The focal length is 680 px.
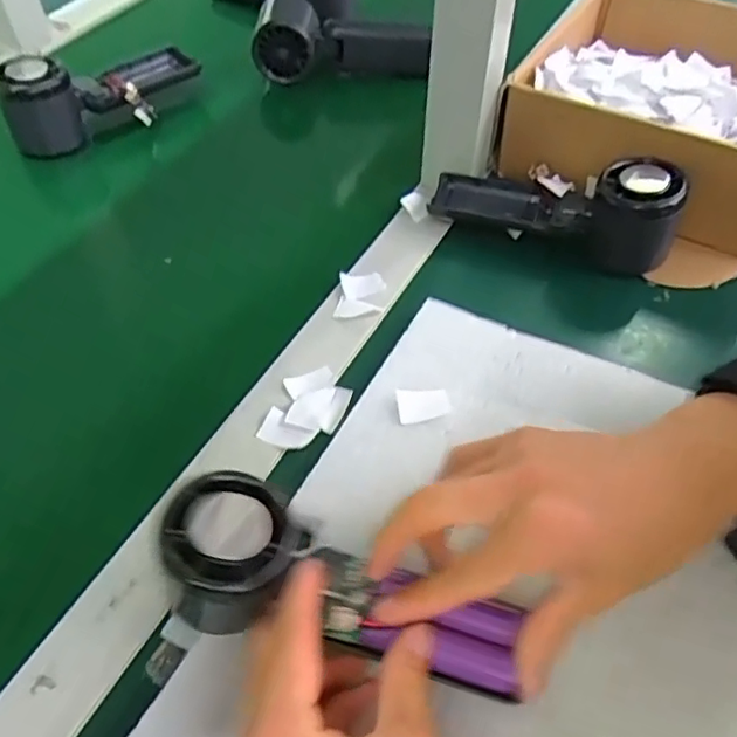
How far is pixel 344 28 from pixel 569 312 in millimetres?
342

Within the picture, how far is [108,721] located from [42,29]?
0.648m

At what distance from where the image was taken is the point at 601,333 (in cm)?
44.6

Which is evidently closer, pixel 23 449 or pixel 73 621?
pixel 73 621

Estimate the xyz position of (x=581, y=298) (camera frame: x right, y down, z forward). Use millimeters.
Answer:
(142, -44, 460)

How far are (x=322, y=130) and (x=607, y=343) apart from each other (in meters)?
0.359

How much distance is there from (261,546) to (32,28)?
2.011 ft

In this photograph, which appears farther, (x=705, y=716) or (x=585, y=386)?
(x=585, y=386)

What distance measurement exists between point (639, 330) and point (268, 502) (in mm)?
280

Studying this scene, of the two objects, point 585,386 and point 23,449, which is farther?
point 23,449

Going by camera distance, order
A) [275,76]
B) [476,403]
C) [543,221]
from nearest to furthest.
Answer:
[476,403] → [543,221] → [275,76]

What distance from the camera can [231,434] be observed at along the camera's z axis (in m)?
0.380

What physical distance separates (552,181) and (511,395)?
0.618 ft

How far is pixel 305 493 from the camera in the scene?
343mm

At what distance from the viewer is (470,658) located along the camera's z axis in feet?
0.893

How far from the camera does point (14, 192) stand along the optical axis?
1.964 ft

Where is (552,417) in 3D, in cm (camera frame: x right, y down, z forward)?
(10.3, 2.8, 37.7)

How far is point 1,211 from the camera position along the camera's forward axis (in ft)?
1.976

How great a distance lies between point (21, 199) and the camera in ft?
1.972

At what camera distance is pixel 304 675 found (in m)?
0.224

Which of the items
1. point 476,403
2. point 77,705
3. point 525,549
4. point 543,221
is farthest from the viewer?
point 543,221

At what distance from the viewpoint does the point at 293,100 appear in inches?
25.59

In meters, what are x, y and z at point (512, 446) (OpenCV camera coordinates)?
(0.062, 0.034, 0.286)
